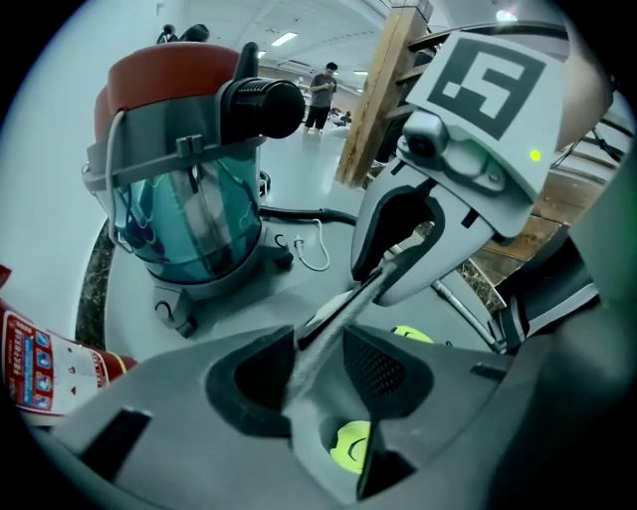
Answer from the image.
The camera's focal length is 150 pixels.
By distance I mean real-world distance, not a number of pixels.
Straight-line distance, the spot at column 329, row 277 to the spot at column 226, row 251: 291 mm.
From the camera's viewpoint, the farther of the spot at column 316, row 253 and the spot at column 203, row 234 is the spot at column 316, row 253.
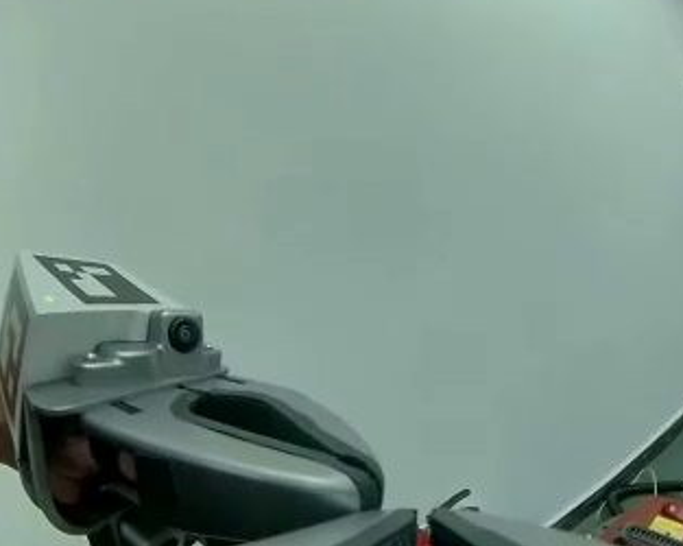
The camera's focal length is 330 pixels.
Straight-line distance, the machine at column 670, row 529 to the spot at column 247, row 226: 891 mm.
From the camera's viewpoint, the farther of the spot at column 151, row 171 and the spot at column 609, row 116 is the spot at column 609, row 116.
